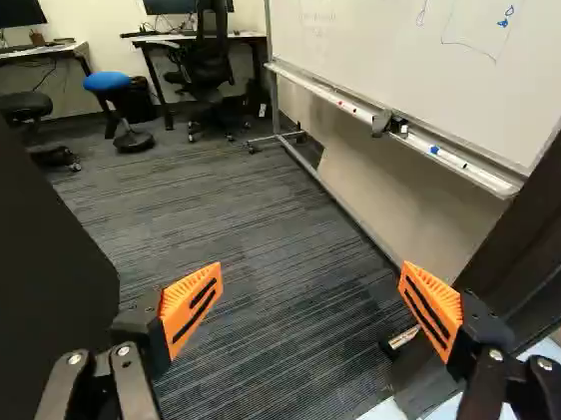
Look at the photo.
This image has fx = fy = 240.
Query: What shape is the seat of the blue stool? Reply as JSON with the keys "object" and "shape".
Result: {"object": "blue stool seat", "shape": "round"}
Query: Do you think the whiteboard located at x=376, y=35 or the office chair located at x=209, y=65 is closer to the camera? Reply in plain English.
Result: The closer one is the whiteboard.
Query: how far the spot located at x=37, y=284 from the spot at x=308, y=306
Reply in plain English.
Result: Close to 87.5 centimetres.
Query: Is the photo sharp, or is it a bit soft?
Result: It is a bit soft, with fine details looking slightly blurred.
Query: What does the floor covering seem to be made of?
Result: It seems to be made of woven textile carpet.
Query: From the whiteboard located at x=376, y=35, how far is the office chair located at x=209, y=65? Reply in plain English.
Result: Just about 174.3 centimetres.
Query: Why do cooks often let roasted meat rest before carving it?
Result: Resting helps the meat hold on to its juices when it is cut.
